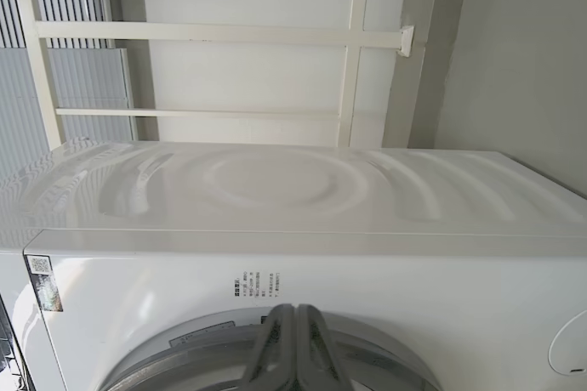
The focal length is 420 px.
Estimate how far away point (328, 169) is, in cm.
58.2
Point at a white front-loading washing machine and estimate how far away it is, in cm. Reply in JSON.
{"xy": [111, 271], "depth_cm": 38.3}
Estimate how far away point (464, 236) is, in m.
0.416
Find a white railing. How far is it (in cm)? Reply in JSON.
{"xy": [349, 37], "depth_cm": 94.4}
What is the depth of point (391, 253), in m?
0.383
